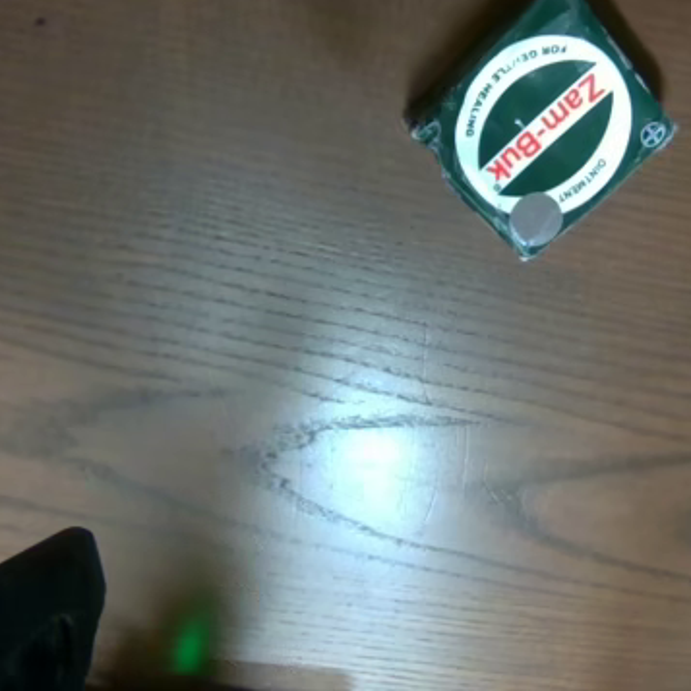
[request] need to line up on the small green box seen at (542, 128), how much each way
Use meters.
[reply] 0.045 m to the right / 0.046 m up
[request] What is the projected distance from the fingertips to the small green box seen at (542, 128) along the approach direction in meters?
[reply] 0.136 m
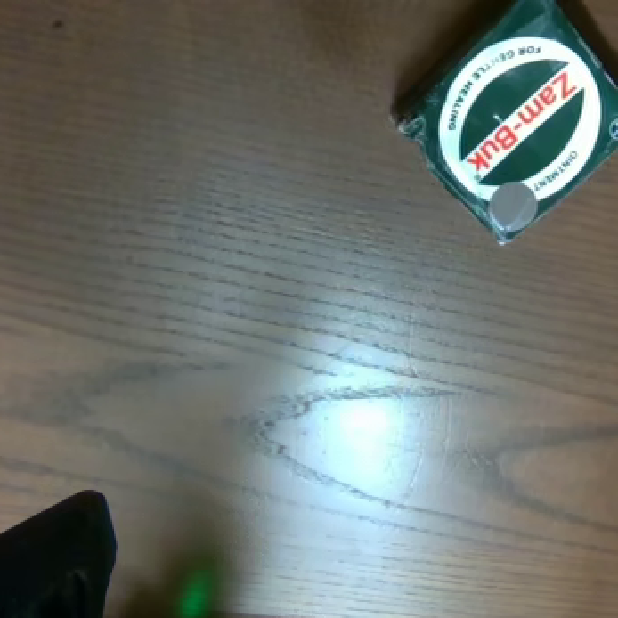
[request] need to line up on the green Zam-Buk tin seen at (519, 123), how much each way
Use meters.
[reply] 0.045 m to the right / 0.046 m up
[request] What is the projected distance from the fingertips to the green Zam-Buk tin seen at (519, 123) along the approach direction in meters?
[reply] 0.136 m
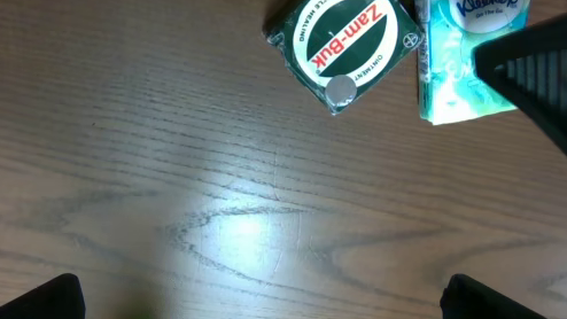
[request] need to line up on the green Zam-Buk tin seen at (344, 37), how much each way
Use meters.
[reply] 0.045 m to the right / 0.046 m up
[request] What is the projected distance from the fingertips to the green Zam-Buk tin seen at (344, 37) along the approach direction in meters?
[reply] 0.136 m
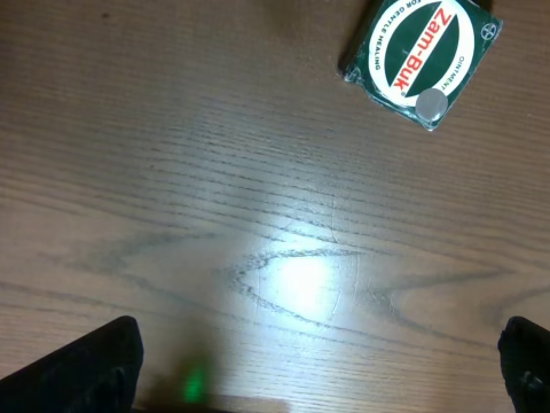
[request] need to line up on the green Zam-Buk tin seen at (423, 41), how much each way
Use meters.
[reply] 0.054 m to the right / 0.065 m up
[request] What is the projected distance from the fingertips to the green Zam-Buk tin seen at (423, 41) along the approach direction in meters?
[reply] 0.134 m
